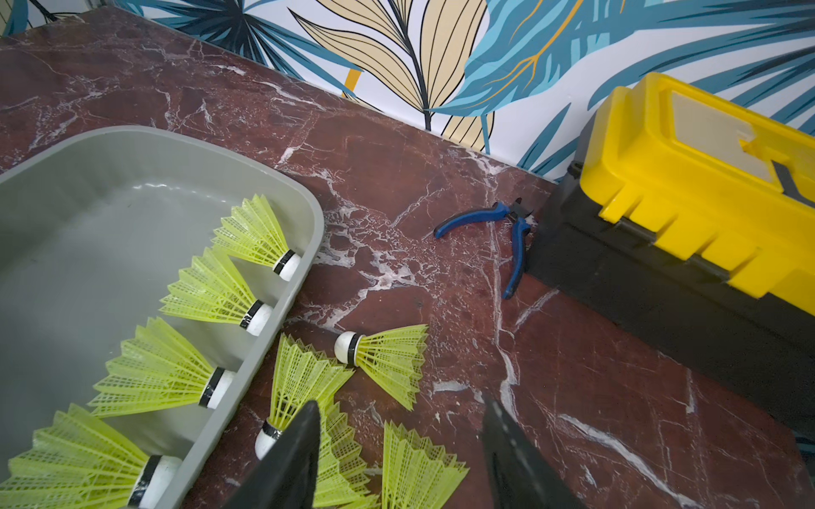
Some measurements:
Check the distance from my fingertips to the neon yellow-green plastic shuttlecock at (422, 474). Reply in plain English.
The neon yellow-green plastic shuttlecock at (422, 474) sits 5.5 inches from the gripper's fingertips.

distance left right from fingers to the pliers? Reply in plain English.
The lateral offset of the pliers from the gripper fingertips is 5.8 inches right.

The pliers — depth? Reply in plain English.
The camera's distance to the pliers comes out to 15.0 inches.

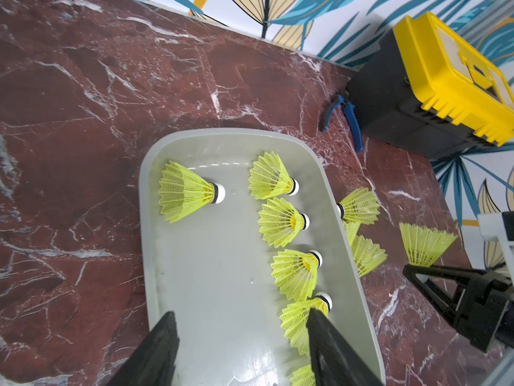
Check the distance from my fingertips to the shallow grey-beige plastic tray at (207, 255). Reply in plain English.
The shallow grey-beige plastic tray sits 7.5 inches from the gripper's fingertips.

distance left right from fingers to the pinched shuttlecock at (187, 192)? Reply in plain English.
The lateral offset of the pinched shuttlecock at (187, 192) from the gripper fingertips is 2.3 inches left.

The pinched shuttlecock at (187, 192) — depth? Reply in plain English.
The camera's distance to the pinched shuttlecock at (187, 192) comes out to 9.3 inches.

